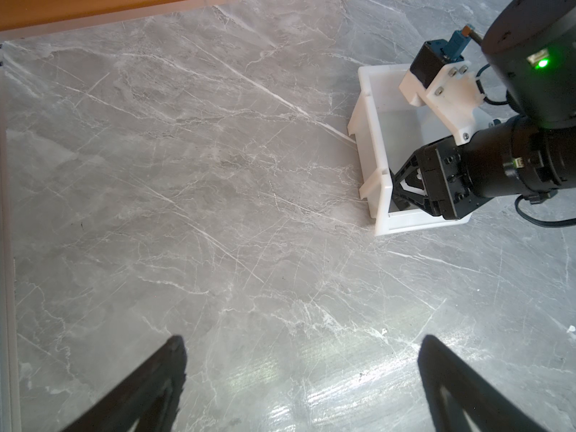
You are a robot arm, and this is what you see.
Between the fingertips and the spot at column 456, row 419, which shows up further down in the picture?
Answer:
the spot at column 456, row 419
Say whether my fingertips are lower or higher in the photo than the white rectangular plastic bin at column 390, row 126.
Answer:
lower
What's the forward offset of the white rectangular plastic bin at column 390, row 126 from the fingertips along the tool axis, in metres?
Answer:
0.308
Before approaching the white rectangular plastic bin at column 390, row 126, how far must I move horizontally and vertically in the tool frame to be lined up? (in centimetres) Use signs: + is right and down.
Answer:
(12.9, -3.3)
